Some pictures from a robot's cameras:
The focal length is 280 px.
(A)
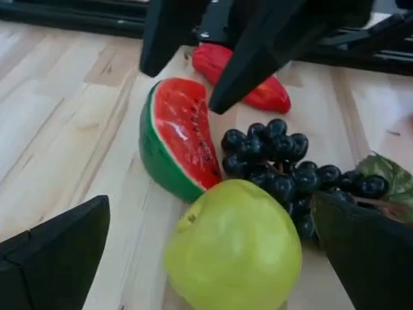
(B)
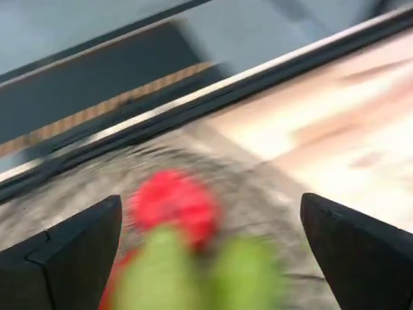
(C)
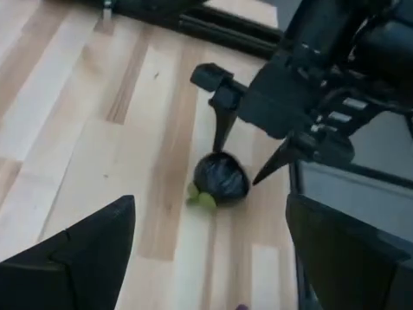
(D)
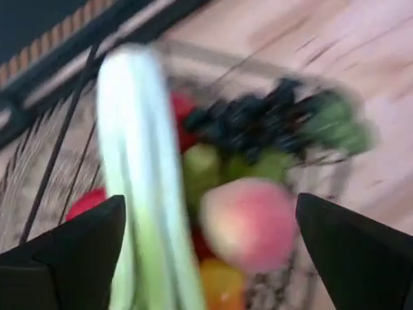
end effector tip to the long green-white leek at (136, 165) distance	11 centimetres
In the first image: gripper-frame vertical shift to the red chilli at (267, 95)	Up by 2 centimetres
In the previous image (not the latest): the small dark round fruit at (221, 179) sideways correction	Right by 3 centimetres
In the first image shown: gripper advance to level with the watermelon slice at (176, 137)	12 centimetres
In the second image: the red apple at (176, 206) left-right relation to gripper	Left
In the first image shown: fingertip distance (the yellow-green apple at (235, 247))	3 centimetres
